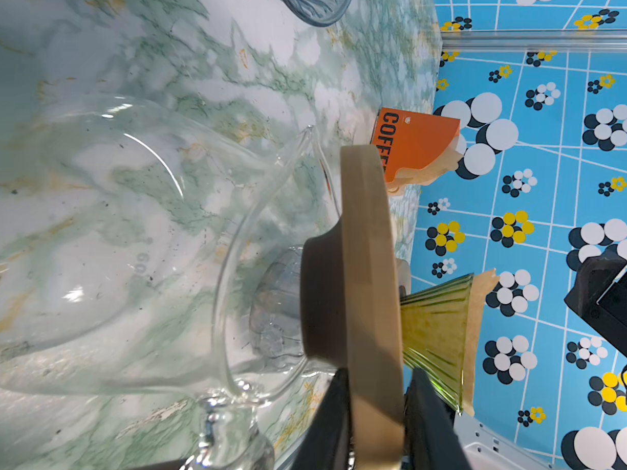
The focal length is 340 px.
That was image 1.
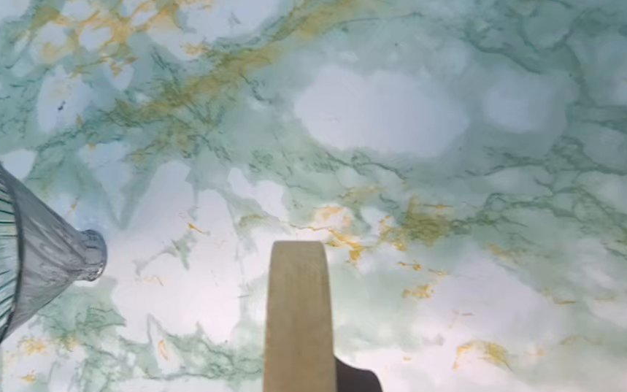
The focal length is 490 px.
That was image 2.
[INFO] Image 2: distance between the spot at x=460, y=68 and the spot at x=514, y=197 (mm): 58
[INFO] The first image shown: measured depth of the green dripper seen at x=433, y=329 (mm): 238
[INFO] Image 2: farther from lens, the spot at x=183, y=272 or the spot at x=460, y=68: spot at x=183, y=272
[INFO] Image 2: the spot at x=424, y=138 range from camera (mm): 227
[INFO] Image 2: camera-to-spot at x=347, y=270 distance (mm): 235
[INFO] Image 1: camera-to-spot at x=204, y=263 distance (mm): 245
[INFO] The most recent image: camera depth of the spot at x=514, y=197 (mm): 207
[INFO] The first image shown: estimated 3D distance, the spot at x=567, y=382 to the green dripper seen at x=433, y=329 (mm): 712
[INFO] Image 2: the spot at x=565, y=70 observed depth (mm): 205
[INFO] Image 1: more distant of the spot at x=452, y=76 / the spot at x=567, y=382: spot at x=452, y=76
